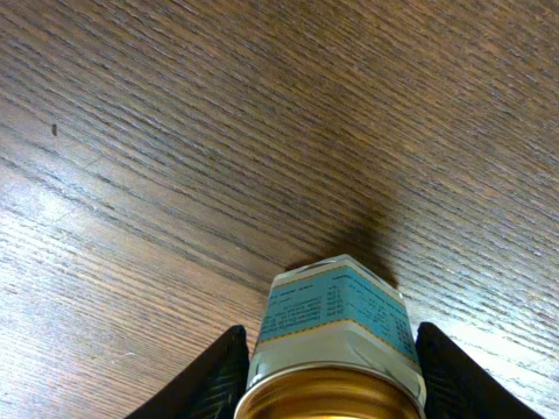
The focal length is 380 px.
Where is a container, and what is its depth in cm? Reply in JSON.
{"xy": [335, 367], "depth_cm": 7.4}
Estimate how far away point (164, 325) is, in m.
0.125
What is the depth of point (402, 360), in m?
0.083
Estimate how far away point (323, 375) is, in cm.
7.4
